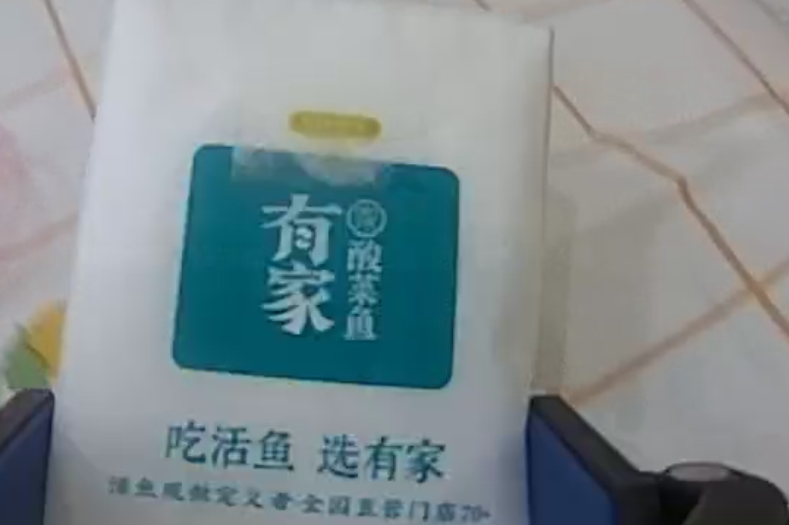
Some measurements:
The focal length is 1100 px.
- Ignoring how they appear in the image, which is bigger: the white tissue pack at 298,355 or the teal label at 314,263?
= white tissue pack
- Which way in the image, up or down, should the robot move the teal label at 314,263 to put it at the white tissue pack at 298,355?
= down
